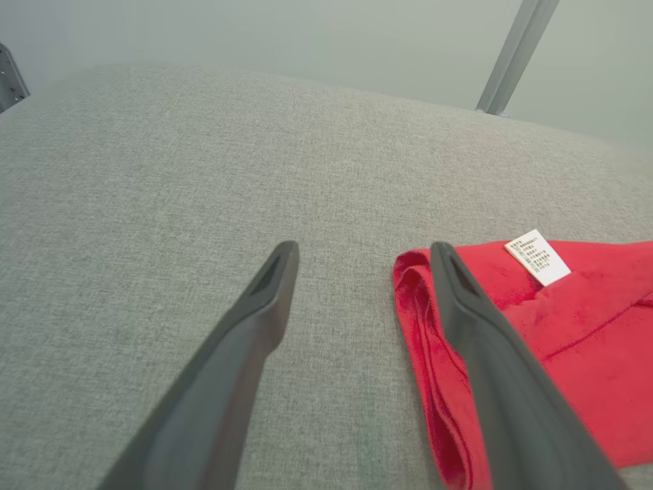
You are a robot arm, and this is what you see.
I'd like the distance from the camera to the spot at pixel [349, 28]. Give it in cm. Number only.
56.3
I'd like the distance from the camera to the spot at pixel [278, 462]. Give it in cm. Number only.
12.9
I'd like the distance from the camera to the spot at pixel [106, 54]. Give it in cm. Number only.
60.5
I'd like the distance from the camera to the spot at pixel [558, 181]. Give it in cm. Number only.
26.8
I'd like the distance from the camera to the spot at pixel [401, 205]. Give it in cm. Number only.
22.3
I'd like the distance from the camera to the spot at pixel [531, 56]. Give it in cm. Number only.
57.7
Estimate the distance that separates the spot at pixel [106, 54] and the spot at pixel [558, 181]. Give it in cm. Number only.
74.7
